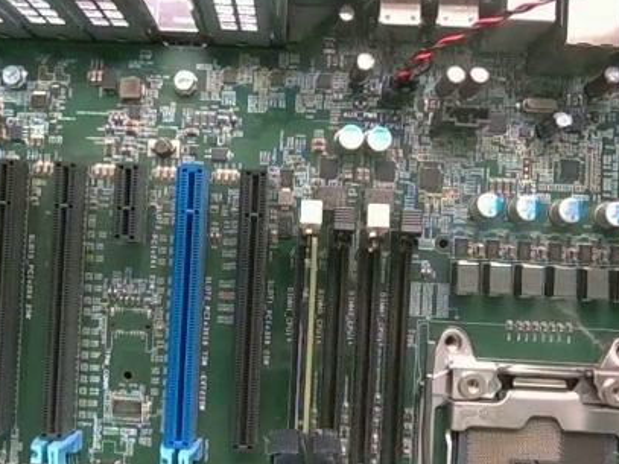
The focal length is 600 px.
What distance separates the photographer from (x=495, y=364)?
19.8 centimetres

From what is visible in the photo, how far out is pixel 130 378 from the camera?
0.642ft

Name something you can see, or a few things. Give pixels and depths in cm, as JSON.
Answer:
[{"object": "empty processor socket", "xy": [539, 448], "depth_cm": 19.7}, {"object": "motherboard", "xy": [136, 370], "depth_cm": 19.6}]

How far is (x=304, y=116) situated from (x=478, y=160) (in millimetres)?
60

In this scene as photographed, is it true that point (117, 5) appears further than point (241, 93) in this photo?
No

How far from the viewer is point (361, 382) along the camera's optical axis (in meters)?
0.195

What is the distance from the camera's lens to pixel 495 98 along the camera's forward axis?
20.5 cm

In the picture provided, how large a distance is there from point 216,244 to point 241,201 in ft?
0.060

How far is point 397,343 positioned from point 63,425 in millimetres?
111

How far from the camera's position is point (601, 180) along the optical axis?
0.205 metres

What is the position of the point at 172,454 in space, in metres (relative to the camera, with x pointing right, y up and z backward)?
(-0.043, -0.069, -0.183)

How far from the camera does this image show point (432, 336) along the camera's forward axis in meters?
0.200

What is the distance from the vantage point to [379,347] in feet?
0.648

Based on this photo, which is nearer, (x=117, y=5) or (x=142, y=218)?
(x=117, y=5)

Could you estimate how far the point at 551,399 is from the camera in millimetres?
195

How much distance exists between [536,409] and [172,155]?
14.4 centimetres

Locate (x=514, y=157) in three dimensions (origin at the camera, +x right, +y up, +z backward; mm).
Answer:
(68, 25, -204)

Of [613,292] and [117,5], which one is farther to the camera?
[613,292]
